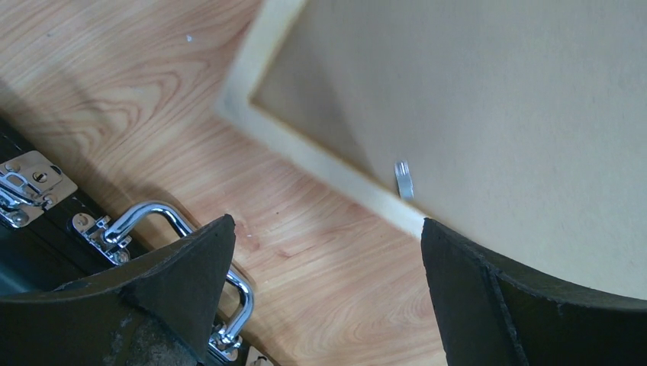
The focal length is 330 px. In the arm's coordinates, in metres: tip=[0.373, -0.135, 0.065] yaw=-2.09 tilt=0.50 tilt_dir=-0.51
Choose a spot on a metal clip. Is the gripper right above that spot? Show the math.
Metal clip: pixel (37, 186)
Spot straight below the gripper: (326, 180)
Offset right in the picture ≈ -0.141 m
Offset up in the picture ≈ 0.009 m
Picture right, in the arm's axes = (cos(yaw), sin(yaw)) = (cos(-2.09), sin(-2.09)) = (-0.496, -0.868)
Picture up, in the arm's axes = (-sin(yaw), cos(yaw)) = (0.868, -0.496)
Move = offset right · picture right + offset up · picture up = -0.141 · (-0.496, -0.868) + 0.009 · (0.868, -0.496) = (0.078, 0.118) m
New position = tip + move = (0.373, -0.135) + (0.078, 0.118) = (0.451, -0.017) m
Distance to move = √(0.078² + 0.118²) = 0.141 m
Lined up (within 0.02 m)? 0.141 ≥ 0.02, so no
